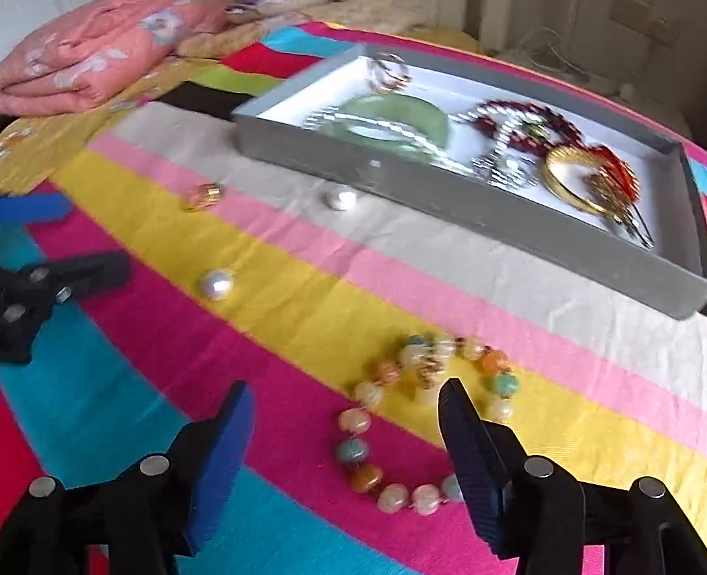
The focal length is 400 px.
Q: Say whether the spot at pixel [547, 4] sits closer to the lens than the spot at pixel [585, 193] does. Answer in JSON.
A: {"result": false}
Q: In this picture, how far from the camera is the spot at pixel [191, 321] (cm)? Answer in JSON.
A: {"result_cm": 16.8}
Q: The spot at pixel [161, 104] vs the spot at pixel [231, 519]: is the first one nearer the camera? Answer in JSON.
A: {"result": false}
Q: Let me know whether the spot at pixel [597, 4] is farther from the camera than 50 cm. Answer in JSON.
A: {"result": true}
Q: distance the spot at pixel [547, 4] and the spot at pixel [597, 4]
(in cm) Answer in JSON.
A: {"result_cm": 13.6}
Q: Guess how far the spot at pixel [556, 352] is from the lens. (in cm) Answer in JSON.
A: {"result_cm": 15.3}
